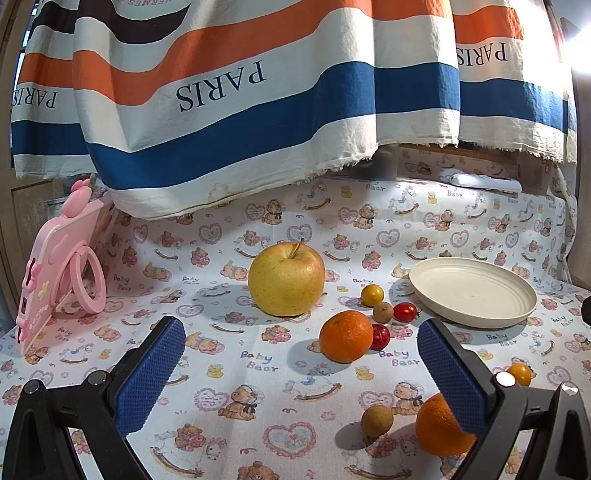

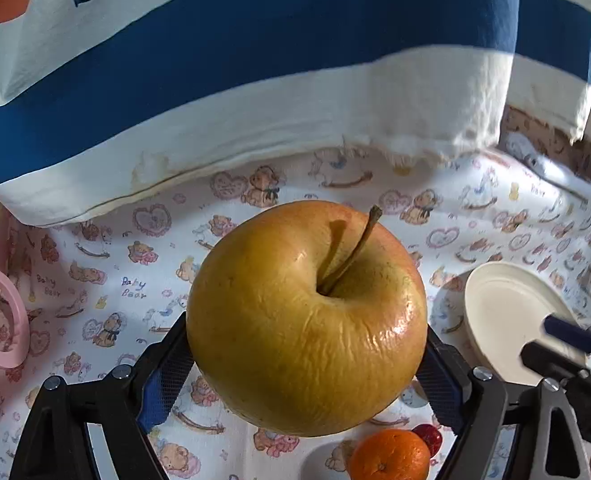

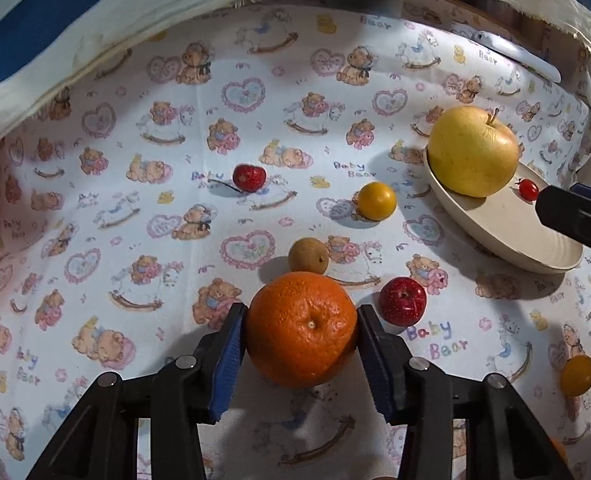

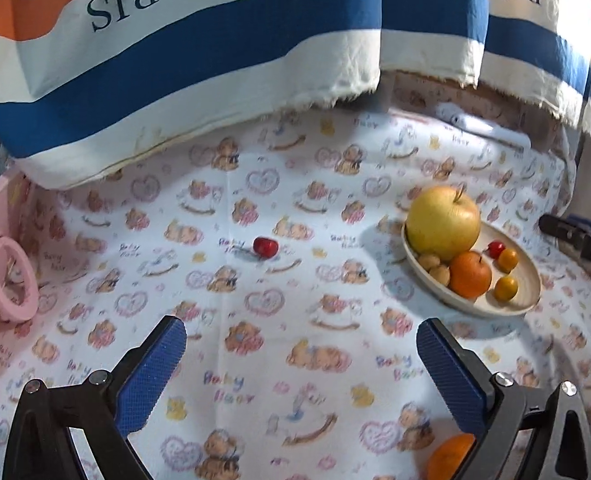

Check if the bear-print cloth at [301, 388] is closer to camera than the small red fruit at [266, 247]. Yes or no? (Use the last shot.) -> Yes.
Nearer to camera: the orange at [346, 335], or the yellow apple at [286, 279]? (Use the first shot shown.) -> orange
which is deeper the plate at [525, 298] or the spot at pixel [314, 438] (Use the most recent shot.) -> plate at [525, 298]
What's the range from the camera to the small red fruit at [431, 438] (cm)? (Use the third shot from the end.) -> 13.1
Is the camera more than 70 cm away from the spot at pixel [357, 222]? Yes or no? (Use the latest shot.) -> No.
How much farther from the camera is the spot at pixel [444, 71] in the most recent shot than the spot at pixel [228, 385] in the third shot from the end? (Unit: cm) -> 12.6
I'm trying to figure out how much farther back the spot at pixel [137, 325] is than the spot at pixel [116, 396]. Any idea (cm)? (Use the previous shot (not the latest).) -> 7.8
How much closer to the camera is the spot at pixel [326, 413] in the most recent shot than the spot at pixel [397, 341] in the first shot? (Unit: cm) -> 9.7
